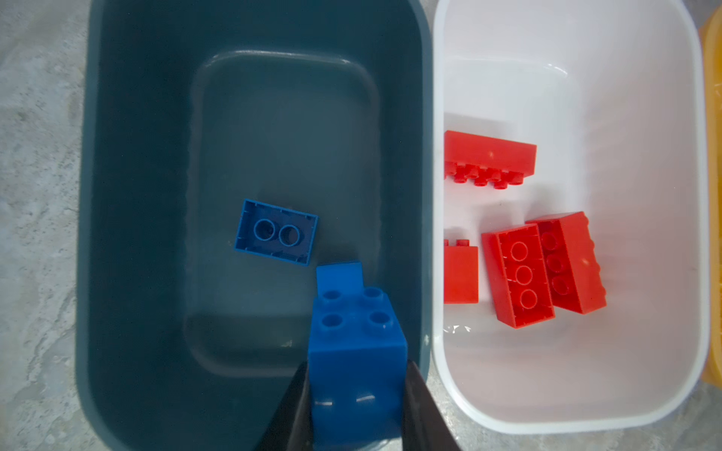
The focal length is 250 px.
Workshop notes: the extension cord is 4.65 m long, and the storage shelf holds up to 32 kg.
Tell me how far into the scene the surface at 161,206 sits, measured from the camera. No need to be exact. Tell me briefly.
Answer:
0.16 metres from the camera.
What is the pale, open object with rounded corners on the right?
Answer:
It is a white plastic tub.
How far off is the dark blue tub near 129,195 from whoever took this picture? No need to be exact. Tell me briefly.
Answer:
About 0.13 metres.
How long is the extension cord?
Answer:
The extension cord is 4.65 m long.
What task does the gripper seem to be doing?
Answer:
Sorting toy bricks by colour
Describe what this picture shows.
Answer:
A gripper holds a blue toy brick over a dark tub with more blue bricks in it, next to a white tub holding red bricks.
